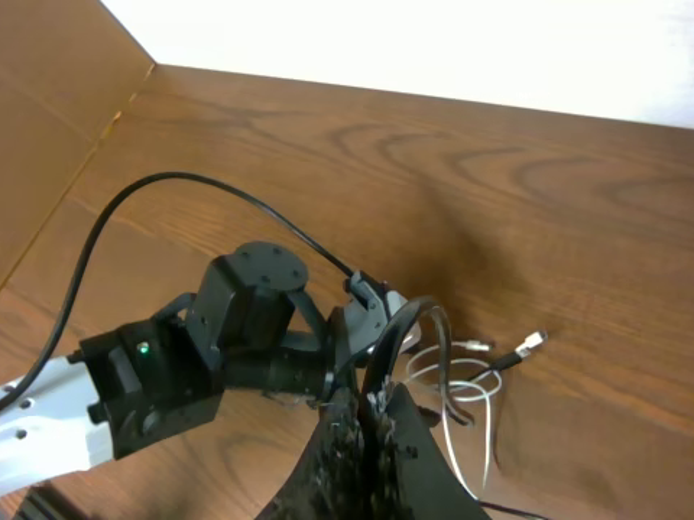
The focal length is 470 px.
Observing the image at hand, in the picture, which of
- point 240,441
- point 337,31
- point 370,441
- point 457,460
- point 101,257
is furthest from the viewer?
point 101,257

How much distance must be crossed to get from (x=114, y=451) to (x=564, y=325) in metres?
0.442

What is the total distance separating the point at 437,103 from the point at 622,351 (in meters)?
0.423

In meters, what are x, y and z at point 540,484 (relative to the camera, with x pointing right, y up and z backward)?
(0.191, -0.223, -0.458)

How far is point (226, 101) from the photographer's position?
34.21 inches

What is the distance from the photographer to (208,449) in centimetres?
59.9

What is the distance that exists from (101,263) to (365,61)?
21.68 inches

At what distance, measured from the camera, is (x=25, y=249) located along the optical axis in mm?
902

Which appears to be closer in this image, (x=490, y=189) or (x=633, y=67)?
(x=633, y=67)

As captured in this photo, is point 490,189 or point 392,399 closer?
point 392,399

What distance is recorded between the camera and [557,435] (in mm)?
470

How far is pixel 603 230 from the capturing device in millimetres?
535

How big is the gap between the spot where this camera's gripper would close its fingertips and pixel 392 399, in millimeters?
14

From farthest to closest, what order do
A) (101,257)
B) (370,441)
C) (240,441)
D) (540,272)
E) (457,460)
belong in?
(101,257) → (240,441) → (540,272) → (457,460) → (370,441)

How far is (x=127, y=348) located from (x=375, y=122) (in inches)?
20.44

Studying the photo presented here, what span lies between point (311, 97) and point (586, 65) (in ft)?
1.406

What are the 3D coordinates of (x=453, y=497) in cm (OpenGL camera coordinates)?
(1.3, -2.9, -5.8)

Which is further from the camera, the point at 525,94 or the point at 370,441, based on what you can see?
the point at 525,94

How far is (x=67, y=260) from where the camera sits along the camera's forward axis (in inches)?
33.25

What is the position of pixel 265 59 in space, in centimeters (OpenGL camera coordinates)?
(-14.2, 35.0, -82.1)

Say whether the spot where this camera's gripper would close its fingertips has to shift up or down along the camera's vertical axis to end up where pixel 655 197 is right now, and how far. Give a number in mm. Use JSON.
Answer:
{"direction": "up", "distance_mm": 107}

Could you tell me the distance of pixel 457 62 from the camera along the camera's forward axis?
0.623 metres

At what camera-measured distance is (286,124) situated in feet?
2.587

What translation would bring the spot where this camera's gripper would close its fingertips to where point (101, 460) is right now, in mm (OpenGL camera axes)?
(-159, -94, -208)

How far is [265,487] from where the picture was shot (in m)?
0.554

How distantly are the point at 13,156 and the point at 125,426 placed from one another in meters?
0.765

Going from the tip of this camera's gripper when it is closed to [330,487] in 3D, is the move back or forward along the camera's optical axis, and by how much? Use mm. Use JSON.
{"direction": "back", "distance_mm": 36}
